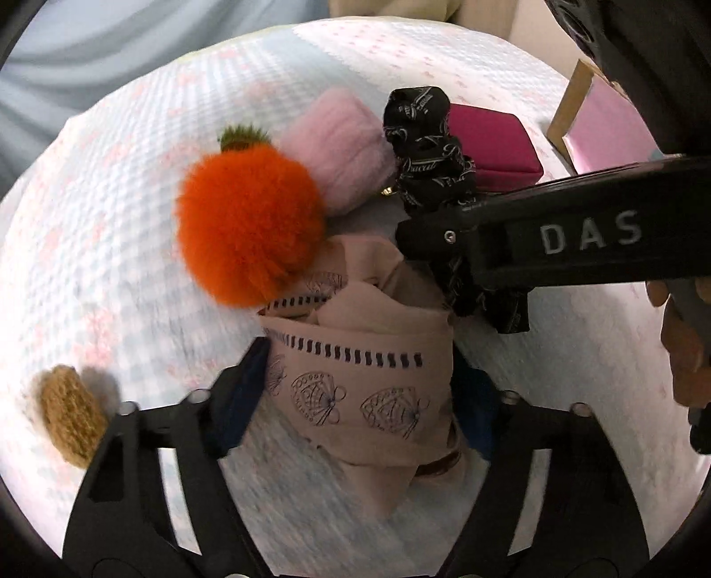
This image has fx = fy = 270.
d(pixel (160, 196), the beige cloth at (356, 383)) ... 0.135m
the beige cloth at (356, 383) distance from viewpoint ... 0.073m
larger camera distance pixel (160, 196) or pixel (281, 104) ... pixel (281, 104)
farther one between pixel (531, 129) and pixel (239, 399) ... pixel (531, 129)
pixel (157, 94) camera distance ... 0.188m
camera range to pixel (180, 106) ... 0.167m
